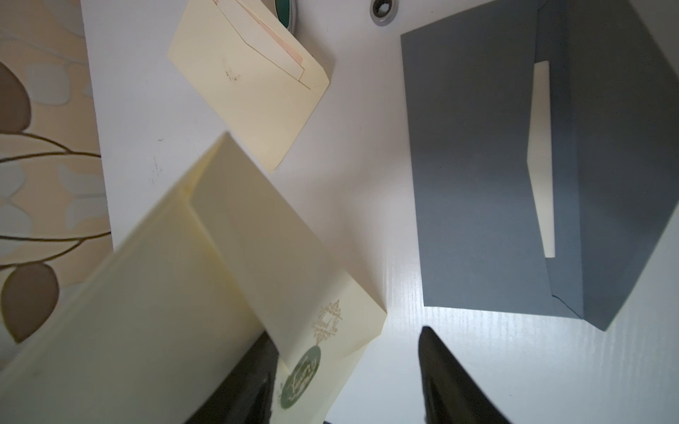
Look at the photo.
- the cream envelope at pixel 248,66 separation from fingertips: 11.2 in
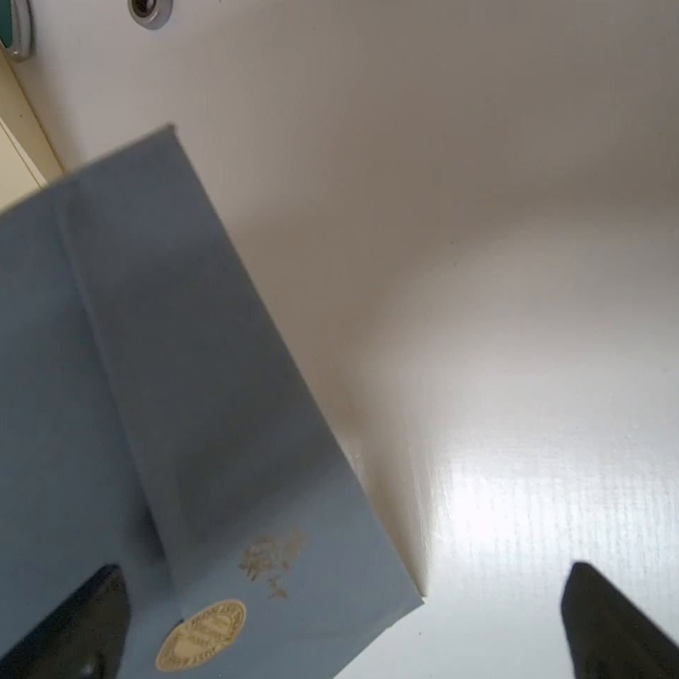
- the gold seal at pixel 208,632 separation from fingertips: 2.3 in
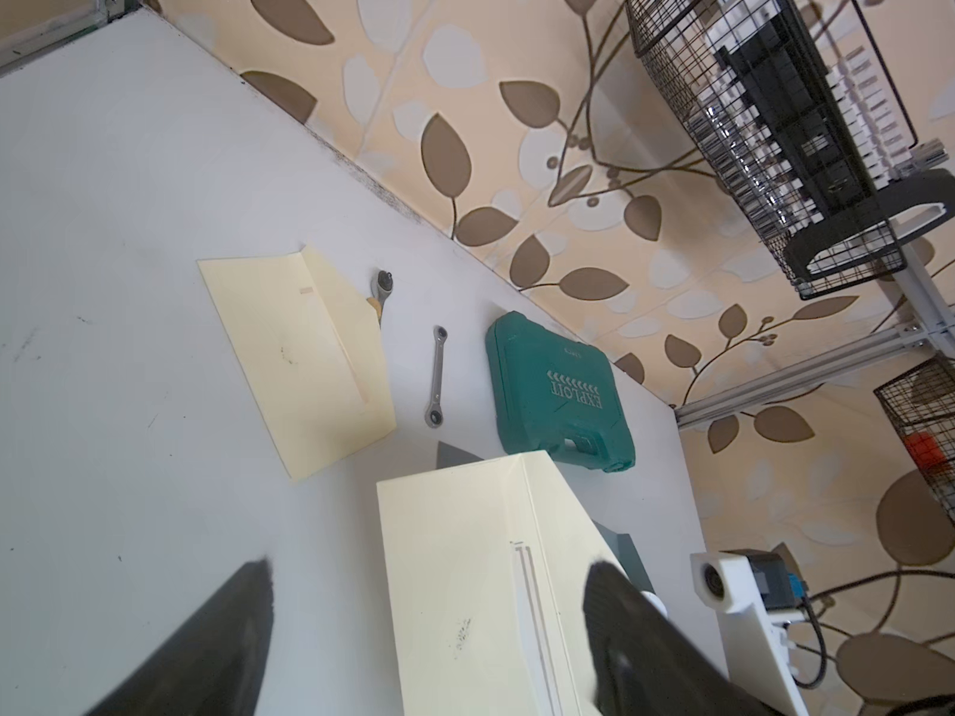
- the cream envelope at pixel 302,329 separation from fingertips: 14.3 in
